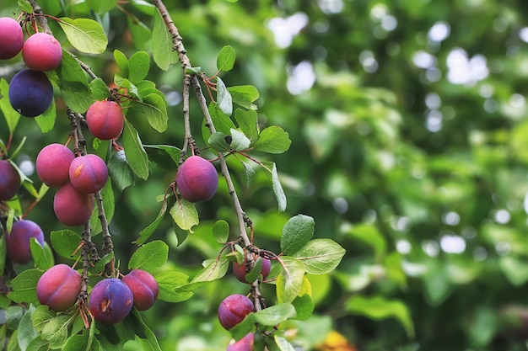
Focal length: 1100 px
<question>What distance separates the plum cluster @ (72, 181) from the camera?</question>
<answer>86.9 centimetres</answer>
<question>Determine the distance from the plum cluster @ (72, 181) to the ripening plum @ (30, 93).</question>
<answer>8.5 centimetres</answer>
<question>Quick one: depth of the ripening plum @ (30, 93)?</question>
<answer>89.4 centimetres</answer>
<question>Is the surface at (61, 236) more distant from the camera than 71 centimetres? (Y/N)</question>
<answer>Y</answer>
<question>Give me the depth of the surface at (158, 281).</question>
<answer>92.5 centimetres</answer>
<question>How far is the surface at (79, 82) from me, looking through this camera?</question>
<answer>90.0 centimetres</answer>
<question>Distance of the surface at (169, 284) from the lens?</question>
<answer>92.3 centimetres</answer>
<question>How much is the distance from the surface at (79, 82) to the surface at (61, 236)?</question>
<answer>12.7 centimetres</answer>
